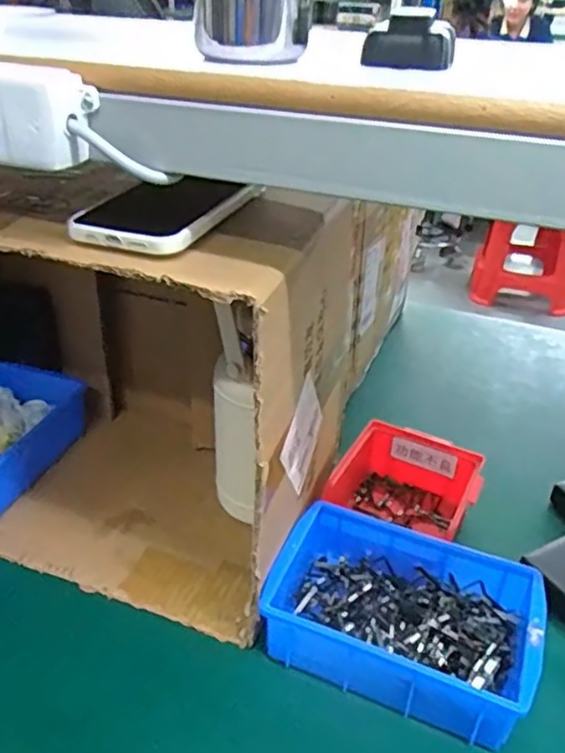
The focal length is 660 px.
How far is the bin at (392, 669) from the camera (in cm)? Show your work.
Opposite edges: (264, 579), (542, 671)
True size ≈ 23.6 cm
Size in pixels = √((542 - 264)² + (671 - 579)²) = 293 px
Depth = focal length × true size / size in pixels = 660 × 23.6 / 293 = 53.2 cm
